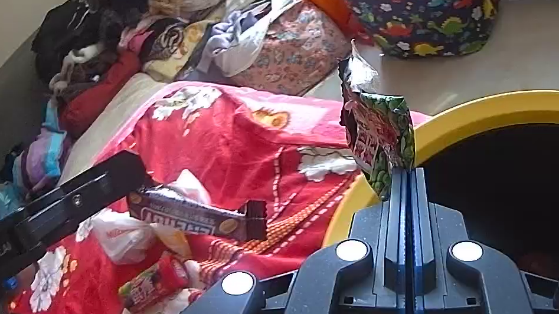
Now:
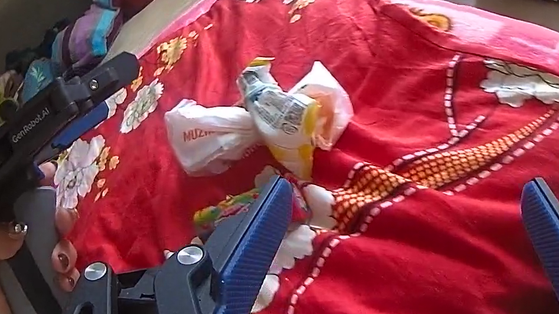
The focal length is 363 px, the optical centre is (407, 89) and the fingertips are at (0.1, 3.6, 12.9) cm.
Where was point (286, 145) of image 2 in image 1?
[166, 234]
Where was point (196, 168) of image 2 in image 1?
[118, 258]
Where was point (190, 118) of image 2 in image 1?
[108, 221]
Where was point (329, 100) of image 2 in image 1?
[194, 197]
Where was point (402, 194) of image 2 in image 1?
[236, 259]
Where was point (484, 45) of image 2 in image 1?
[301, 135]
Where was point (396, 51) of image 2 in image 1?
[242, 151]
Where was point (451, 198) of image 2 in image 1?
[267, 258]
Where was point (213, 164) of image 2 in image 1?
[130, 253]
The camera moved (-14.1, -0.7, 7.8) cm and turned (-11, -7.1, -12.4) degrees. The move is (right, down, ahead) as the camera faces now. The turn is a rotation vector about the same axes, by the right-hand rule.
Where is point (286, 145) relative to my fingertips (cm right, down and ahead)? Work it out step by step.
Match in image 1: (166, 234)
Lens distortion: too large to triangulate
Depth by eye ~ 26.7 cm
Right of the camera ~ -9.3 cm
Down from the camera ~ 4.3 cm
Offset = (right, down, depth) - fingertips = (-9.3, 4.3, 26.7) - (0.1, 3.6, 12.9) = (-9.4, 0.7, 13.8) cm
Between the fingers? no
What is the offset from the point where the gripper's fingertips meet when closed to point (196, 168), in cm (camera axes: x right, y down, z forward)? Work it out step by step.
Match in image 1: (118, 258)
Lens distortion: too large to triangulate
Depth by eye ~ 27.5 cm
Right of the camera ~ -18.6 cm
Down from the camera ~ 7.0 cm
Offset = (right, down, depth) - fingertips = (-18.6, 7.0, 27.5) - (0.1, 3.6, 12.9) = (-18.7, 3.4, 14.6) cm
Between the fingers? no
